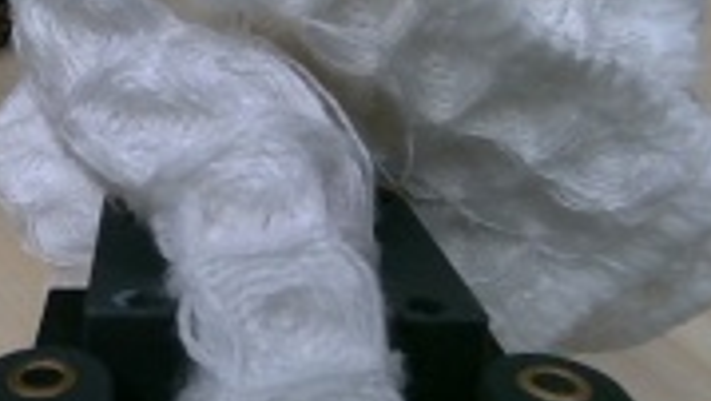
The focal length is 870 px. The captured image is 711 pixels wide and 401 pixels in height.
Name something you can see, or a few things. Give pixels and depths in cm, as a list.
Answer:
- cloth (355, 97): 9.0 cm

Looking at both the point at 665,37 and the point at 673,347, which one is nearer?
the point at 665,37

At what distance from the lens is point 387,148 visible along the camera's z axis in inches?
3.79

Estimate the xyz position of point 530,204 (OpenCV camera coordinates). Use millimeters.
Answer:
(18, 0, 100)

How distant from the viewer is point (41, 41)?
0.274 ft

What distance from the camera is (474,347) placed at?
0.081 meters

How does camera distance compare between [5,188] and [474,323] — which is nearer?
[474,323]

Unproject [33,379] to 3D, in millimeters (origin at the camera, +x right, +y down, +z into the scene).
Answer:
(-27, 15, 69)

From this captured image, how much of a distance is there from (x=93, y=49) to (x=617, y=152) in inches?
2.16

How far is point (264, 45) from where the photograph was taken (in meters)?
0.084

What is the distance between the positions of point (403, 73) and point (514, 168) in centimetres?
1.7

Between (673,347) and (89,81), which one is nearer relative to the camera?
(89,81)

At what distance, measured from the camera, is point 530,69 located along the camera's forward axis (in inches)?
3.54

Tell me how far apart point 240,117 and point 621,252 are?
47mm

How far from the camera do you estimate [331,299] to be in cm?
7.5

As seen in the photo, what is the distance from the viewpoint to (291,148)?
80 mm

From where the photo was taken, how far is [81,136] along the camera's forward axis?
85 mm

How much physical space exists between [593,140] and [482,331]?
0.087 feet
